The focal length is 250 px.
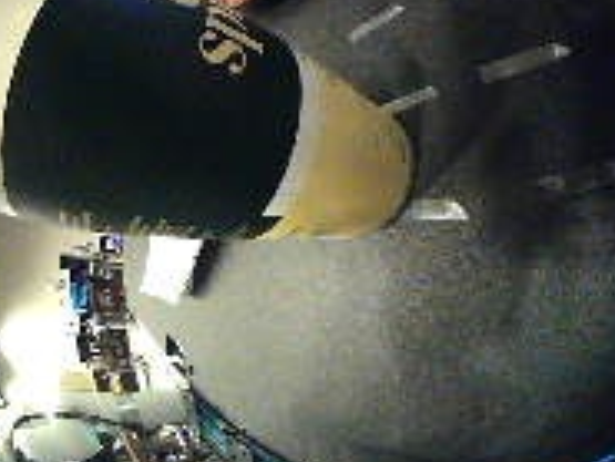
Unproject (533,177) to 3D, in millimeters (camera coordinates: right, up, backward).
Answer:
(104, 17, -88)

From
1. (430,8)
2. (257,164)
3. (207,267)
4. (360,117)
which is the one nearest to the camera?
(257,164)

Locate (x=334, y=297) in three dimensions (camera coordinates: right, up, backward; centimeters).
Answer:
(1.7, -4.5, -16.9)

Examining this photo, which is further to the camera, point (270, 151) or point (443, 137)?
point (443, 137)

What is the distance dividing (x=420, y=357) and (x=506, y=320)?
5.1cm

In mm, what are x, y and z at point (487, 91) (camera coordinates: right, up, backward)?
(94, 65, -96)

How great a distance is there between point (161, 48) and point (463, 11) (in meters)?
0.167

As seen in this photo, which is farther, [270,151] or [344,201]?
[344,201]

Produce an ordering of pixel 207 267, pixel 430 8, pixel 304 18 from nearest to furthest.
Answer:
1. pixel 430 8
2. pixel 304 18
3. pixel 207 267

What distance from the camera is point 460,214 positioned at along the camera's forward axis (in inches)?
4.49

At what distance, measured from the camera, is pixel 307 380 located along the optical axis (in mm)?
186

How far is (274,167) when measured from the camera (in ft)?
0.203

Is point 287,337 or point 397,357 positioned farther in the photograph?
point 287,337

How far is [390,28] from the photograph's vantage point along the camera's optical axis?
0.129 meters

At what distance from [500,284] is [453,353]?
0.044 meters

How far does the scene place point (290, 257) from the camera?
0.643 ft

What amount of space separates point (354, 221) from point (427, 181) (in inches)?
2.01

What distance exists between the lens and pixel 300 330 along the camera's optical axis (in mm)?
190

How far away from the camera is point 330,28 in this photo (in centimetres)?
16.6

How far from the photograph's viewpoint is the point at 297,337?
19.2cm

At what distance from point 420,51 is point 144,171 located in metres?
0.160

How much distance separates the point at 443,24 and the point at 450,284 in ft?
0.497

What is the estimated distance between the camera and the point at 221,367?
0.888 feet
